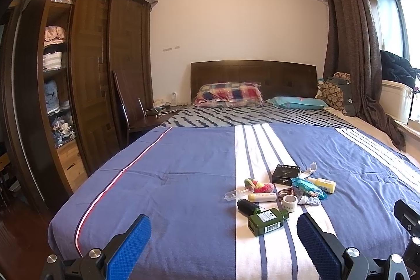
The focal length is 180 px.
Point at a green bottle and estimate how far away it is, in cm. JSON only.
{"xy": [267, 221], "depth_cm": 31.5}
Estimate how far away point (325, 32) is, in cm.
147.8
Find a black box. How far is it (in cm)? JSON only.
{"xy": [286, 174], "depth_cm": 46.7}
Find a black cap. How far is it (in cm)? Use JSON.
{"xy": [247, 207], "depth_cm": 36.4}
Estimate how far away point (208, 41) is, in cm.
171.2
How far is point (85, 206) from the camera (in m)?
0.374
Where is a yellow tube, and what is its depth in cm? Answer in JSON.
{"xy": [322, 185], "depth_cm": 41.5}
